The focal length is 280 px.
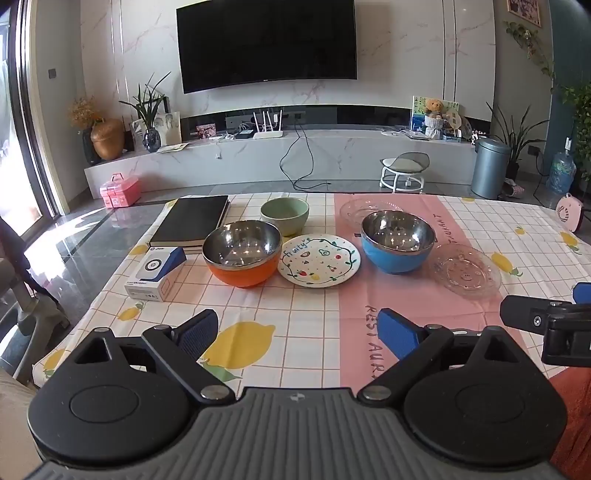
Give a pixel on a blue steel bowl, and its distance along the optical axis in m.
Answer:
[398,240], 0.448 m

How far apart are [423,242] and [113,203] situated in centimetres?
200.4

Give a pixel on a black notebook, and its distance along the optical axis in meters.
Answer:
(192,220), 0.564 meters

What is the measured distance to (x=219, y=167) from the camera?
175.0 centimetres

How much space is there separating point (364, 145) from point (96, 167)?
2048mm

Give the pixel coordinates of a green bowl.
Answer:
[284,214]

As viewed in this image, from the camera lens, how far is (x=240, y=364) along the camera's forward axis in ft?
1.03

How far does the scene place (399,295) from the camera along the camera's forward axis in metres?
0.39

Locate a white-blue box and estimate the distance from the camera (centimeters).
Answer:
(157, 273), 41.3 centimeters

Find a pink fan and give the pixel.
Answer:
[569, 212]

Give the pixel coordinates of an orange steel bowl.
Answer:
(242, 254)

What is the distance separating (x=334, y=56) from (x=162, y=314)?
1.73 m

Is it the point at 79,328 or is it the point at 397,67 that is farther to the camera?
the point at 397,67

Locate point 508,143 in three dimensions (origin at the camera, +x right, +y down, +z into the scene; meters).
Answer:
(1.662, -0.814, 1.578)

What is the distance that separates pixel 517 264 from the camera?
16.59 inches

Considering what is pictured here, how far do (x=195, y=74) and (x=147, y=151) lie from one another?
67.6cm

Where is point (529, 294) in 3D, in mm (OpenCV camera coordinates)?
(417, 86, 355)

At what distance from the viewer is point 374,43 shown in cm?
141.0

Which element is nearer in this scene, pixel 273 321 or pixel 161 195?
pixel 273 321

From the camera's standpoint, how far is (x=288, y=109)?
1.74m

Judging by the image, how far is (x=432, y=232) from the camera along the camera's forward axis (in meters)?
0.41

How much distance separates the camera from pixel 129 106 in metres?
1.69
